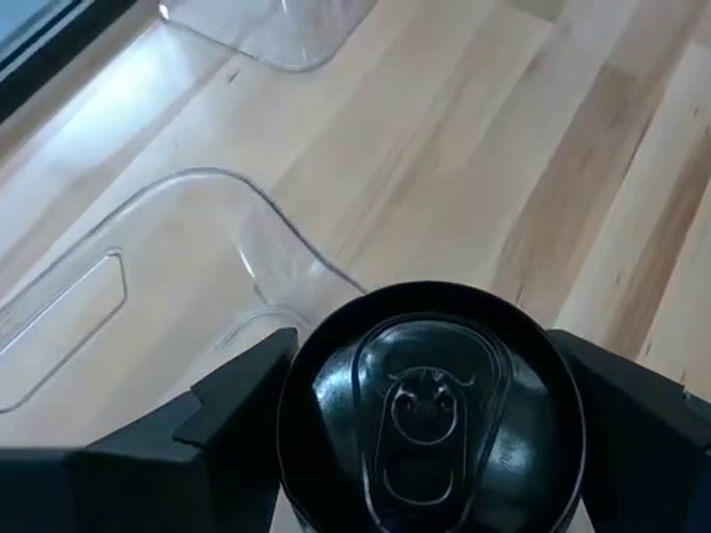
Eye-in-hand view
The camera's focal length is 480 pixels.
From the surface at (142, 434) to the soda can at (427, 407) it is 4 cm.
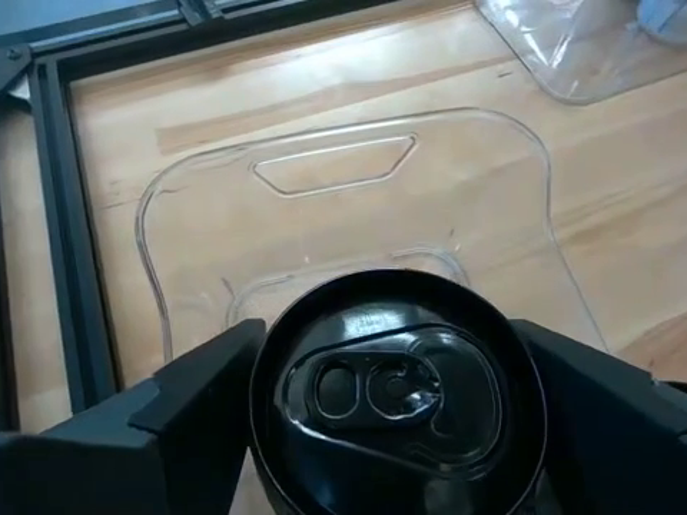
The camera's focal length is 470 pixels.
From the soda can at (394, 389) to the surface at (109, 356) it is 21 cm.
